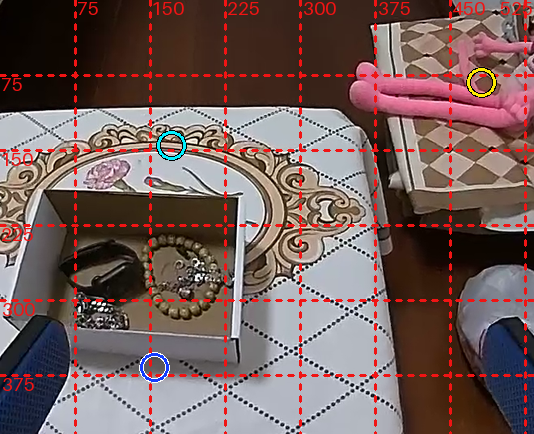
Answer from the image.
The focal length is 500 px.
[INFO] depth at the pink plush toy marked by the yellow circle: 0.894 m
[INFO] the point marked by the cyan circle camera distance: 0.517 m
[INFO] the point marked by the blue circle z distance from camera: 0.395 m
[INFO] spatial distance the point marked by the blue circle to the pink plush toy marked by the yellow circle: 0.815 m
